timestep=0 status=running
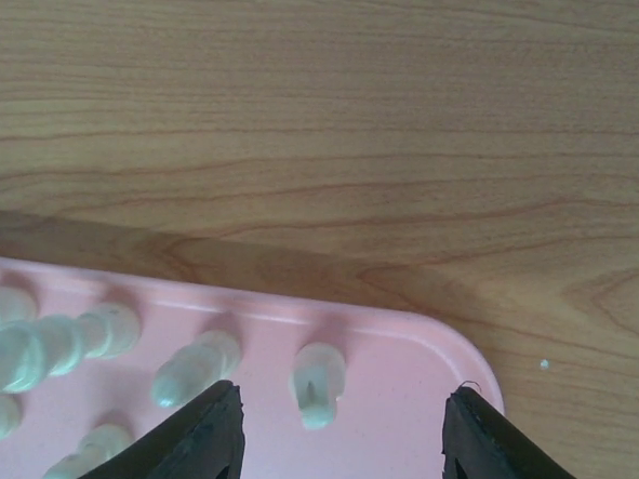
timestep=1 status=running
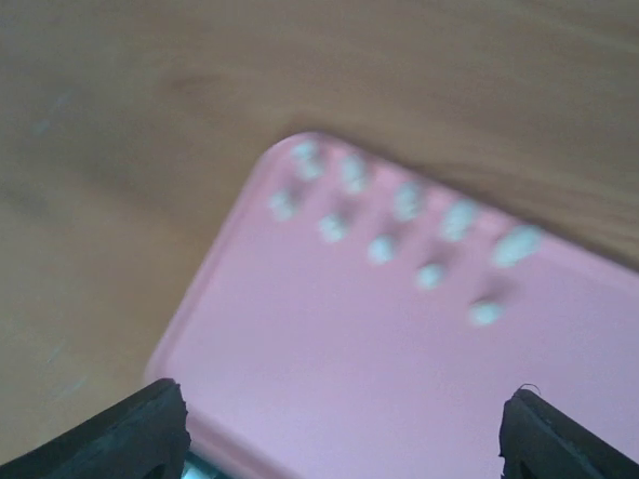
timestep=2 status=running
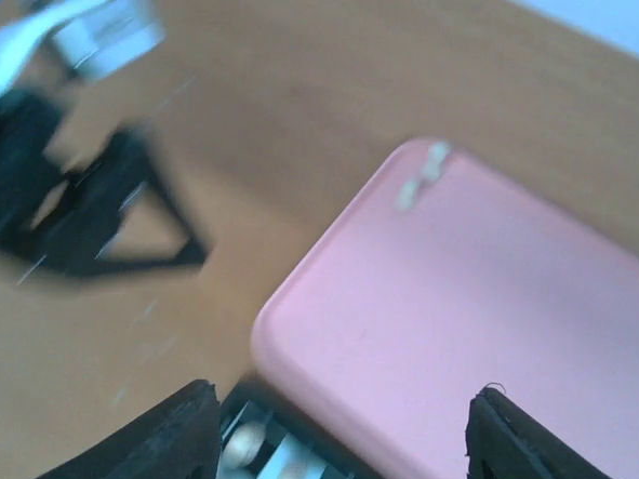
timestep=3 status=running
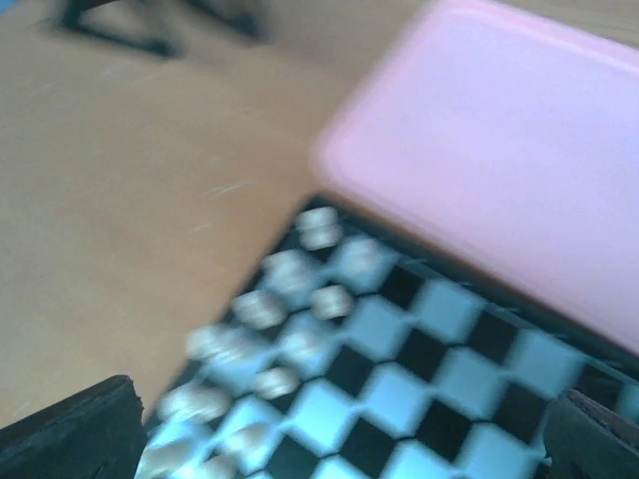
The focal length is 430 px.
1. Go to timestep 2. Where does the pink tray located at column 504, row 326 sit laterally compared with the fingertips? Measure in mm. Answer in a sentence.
For the fingers to line up with the pink tray located at column 504, row 326, the hand should shift 112 mm right.
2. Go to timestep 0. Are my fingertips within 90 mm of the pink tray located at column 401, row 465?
Yep
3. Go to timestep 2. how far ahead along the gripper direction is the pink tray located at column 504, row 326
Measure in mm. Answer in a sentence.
The axial distance from the jaws to the pink tray located at column 504, row 326 is 182 mm.
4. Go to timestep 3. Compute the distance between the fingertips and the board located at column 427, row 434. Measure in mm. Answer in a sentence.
From the fingertips, the distance to the board located at column 427, row 434 comes to 172 mm.
